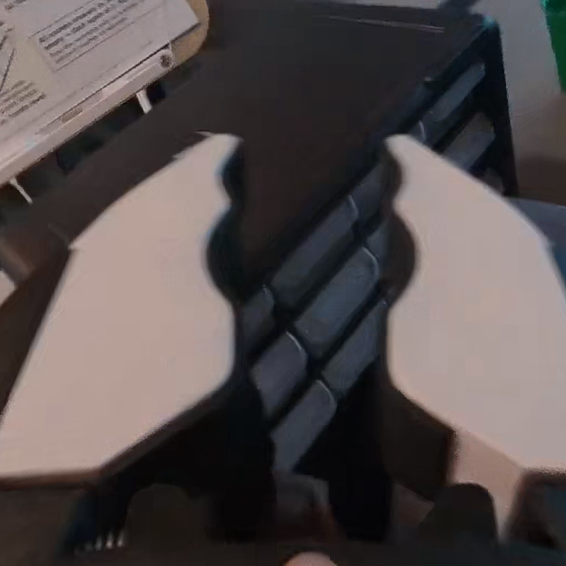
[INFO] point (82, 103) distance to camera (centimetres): 51.4
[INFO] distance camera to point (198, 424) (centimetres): 7.2
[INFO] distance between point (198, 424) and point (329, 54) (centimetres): 30.1
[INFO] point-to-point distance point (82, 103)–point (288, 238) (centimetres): 34.3
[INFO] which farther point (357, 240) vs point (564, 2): point (564, 2)
